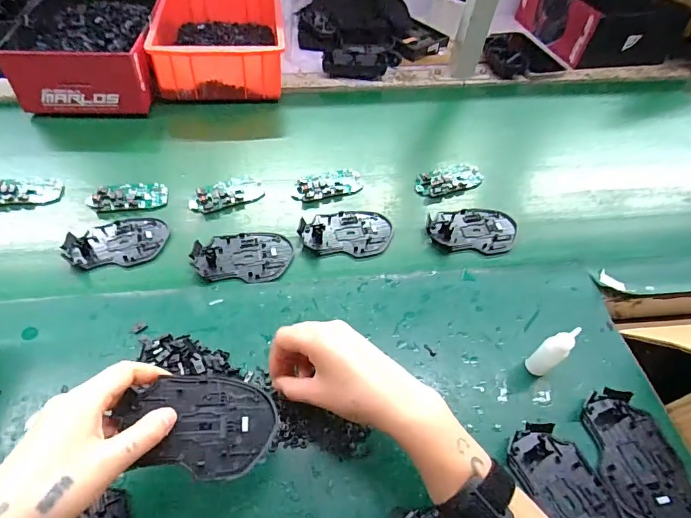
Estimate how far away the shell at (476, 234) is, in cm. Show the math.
Edges: (426, 225), (516, 235)
Physical span ≈ 11.5 cm
Apparent span = sqrt((516 - 426)^2 + (235 - 225)^2) = 91 px
Focal length ≈ 420 px
Distance = focal length * physical span / apparent span = 420 * 11.5 / 91 = 53.1 cm
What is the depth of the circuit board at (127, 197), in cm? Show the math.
Edges: (86, 199), (168, 195)
Physical span ≈ 10.6 cm
Apparent span = sqrt((168 - 86)^2 + (199 - 195)^2) = 82 px
Distance = focal length * physical span / apparent span = 420 * 10.6 / 82 = 54.3 cm
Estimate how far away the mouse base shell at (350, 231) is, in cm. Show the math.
Edges: (297, 234), (392, 234)
Physical span ≈ 11.9 cm
Apparent span = 392 - 297 = 95 px
Distance = focal length * physical span / apparent span = 420 * 11.9 / 95 = 52.6 cm
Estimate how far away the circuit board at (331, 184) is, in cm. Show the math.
Edges: (292, 196), (362, 184)
Physical span ≈ 9.7 cm
Apparent span = sqrt((362 - 292)^2 + (196 - 184)^2) = 71 px
Distance = focal length * physical span / apparent span = 420 * 9.7 / 71 = 57.4 cm
